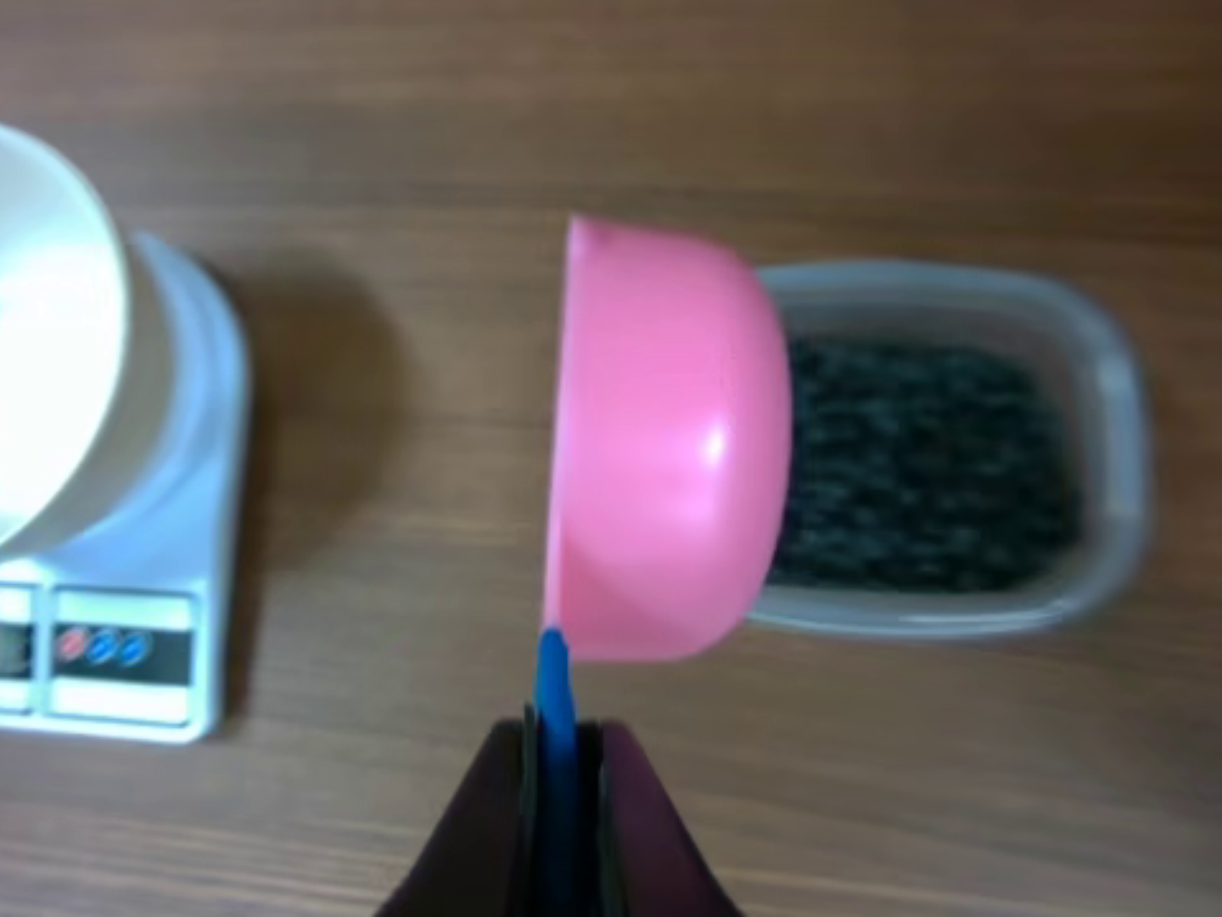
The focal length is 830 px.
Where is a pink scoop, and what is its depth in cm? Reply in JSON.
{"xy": [670, 396], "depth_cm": 10.6}
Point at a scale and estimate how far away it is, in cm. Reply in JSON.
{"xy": [67, 640], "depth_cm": 34.7}
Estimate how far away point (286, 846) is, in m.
0.343
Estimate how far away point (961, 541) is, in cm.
27.2
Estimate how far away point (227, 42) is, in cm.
40.8
